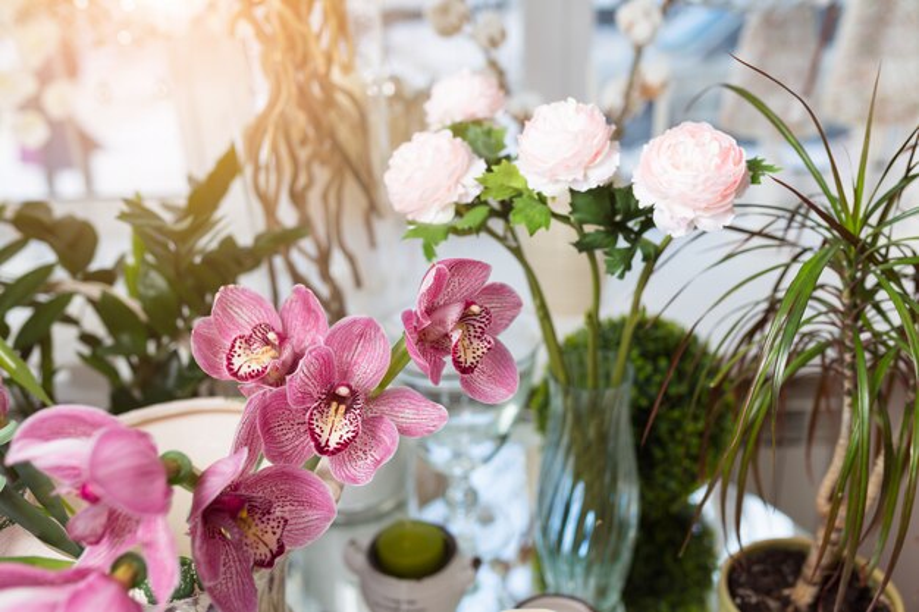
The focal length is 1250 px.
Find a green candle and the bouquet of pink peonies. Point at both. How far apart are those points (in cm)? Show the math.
Green candle: pixel (411, 549), depth ≈ 106.0 cm
Bouquet of pink peonies: pixel (561, 188), depth ≈ 86.9 cm
Gap in the image plane ≈ 30.9 cm
Depth gap = 106.0 - 86.9 = 19.1 cm
Straight-line distance = √(gap in the image plane² + depth gap²) = √(30.9² + 19.1²) = 36.3 cm
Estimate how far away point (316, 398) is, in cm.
77.5
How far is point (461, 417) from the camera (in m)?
1.149
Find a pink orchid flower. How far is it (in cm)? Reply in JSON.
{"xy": [344, 407], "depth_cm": 77.8}
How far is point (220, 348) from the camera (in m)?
0.807
